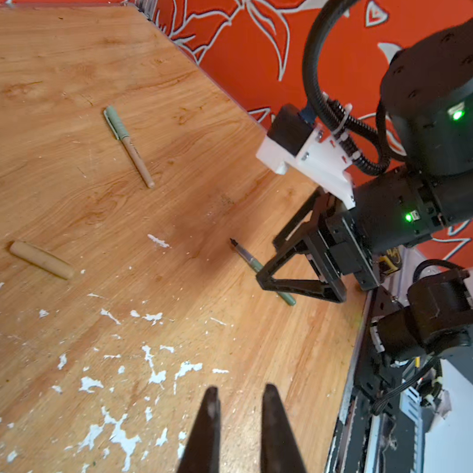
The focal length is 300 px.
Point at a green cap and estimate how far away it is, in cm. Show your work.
Pixel: (110, 114)
Edge pixels: (106, 107), (123, 137)
Apparent size = √((123 - 106)² + (137 - 107)²) = 34 px
Physical size ≈ 5.1 cm
Distance = focal length · physical size / apparent size = 300 · 5.1 / 34 = 45.0 cm
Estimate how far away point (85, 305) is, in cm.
29.2
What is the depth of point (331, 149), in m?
0.242
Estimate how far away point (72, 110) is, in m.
0.417
